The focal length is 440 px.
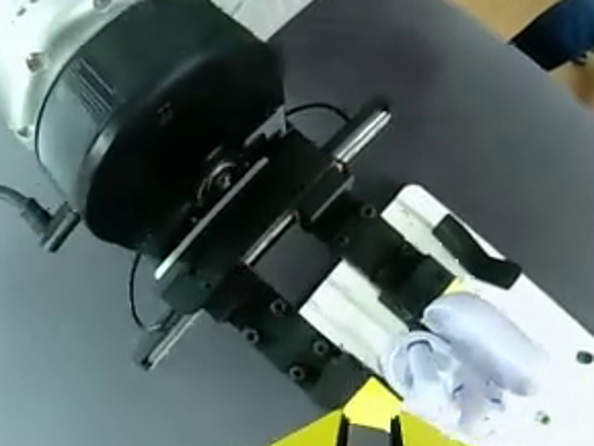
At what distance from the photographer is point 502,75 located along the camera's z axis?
13.66 inches

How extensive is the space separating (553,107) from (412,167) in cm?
15.2

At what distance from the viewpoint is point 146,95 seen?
0.083m

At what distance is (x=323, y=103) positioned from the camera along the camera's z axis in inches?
13.80

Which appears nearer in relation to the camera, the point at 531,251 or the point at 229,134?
the point at 229,134

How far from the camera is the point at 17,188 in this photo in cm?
36.4

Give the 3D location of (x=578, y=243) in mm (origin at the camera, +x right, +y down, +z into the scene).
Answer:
(231, 14, 307)

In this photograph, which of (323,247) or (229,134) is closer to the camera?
(229,134)

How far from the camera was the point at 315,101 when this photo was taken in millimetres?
355

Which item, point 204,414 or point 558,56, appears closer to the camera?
point 204,414

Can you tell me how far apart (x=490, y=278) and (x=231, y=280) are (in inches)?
8.20

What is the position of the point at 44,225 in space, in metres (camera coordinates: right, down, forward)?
(-0.108, -0.002, 0.162)

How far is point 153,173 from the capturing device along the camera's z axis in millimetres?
104

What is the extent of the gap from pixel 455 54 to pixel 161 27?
1.100 ft

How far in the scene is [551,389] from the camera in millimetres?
278

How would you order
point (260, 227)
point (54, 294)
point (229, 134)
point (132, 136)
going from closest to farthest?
1. point (132, 136)
2. point (229, 134)
3. point (260, 227)
4. point (54, 294)

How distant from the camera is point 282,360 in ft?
0.477

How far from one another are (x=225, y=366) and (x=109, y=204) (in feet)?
0.799

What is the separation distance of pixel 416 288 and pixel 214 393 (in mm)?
225

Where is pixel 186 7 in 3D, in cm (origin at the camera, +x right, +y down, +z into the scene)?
(-2.8, -5.0, 9.1)

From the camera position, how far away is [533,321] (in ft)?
0.956

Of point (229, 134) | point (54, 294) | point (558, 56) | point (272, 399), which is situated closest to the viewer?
point (229, 134)

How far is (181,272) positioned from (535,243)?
0.283 meters
